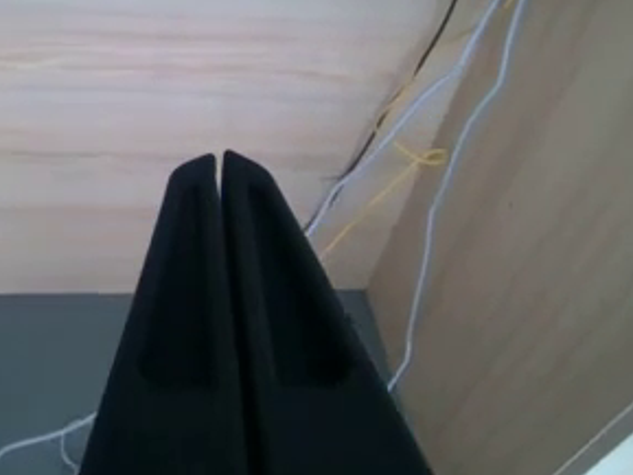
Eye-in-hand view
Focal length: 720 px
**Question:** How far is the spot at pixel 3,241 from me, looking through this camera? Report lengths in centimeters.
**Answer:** 105.0

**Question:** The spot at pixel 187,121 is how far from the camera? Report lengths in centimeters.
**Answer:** 96.8

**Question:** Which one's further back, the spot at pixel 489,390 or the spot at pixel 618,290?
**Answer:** spot at pixel 489,390

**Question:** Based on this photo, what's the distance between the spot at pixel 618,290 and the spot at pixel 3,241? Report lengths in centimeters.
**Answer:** 80.8

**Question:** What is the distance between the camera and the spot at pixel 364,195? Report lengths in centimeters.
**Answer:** 114.9

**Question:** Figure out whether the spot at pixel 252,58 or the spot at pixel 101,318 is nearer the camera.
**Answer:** spot at pixel 252,58

